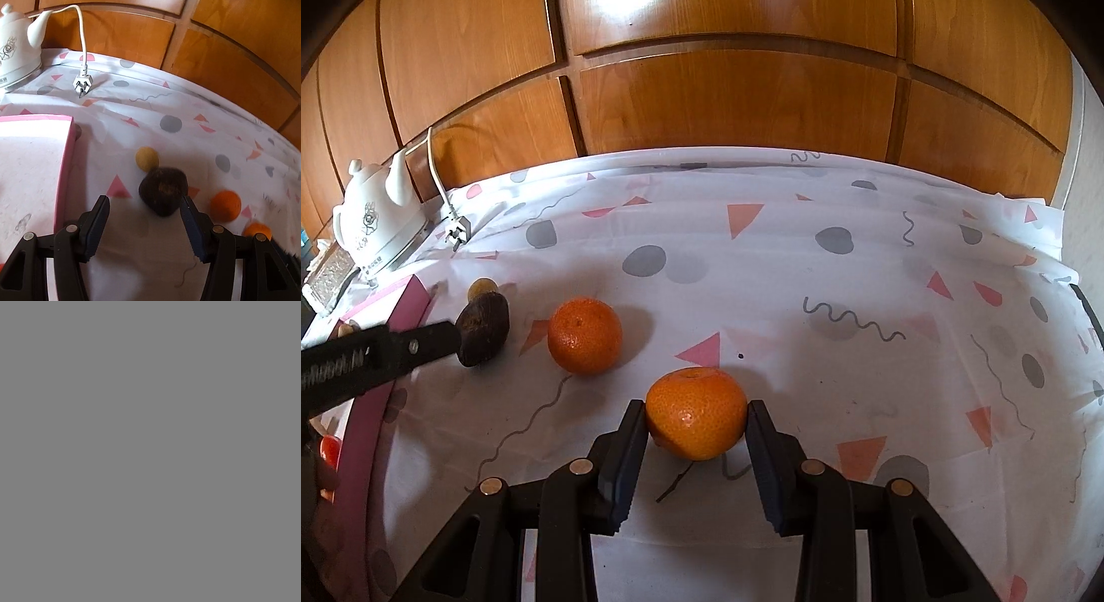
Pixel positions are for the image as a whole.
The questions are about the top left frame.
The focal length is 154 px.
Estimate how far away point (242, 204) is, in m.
0.18
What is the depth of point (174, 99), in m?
0.27
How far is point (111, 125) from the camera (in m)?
0.19
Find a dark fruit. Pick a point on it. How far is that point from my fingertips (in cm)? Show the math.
Where the fingertips would meet: pixel (143, 197), depth ≈ 13.1 cm
Dark fruit: pixel (162, 194), depth ≈ 13.8 cm
Ahead = object depth − fingertip depth = 13.8 − 13.1 = 0.7 cm
Right of the fingertips ≈ 1.7 cm
Down from the fingertips ≈ -0.1 cm
Total distance = √(ahead² + right² + down²) = √(0.7² + 1.7² + (-0.1)²) = 1.8 cm
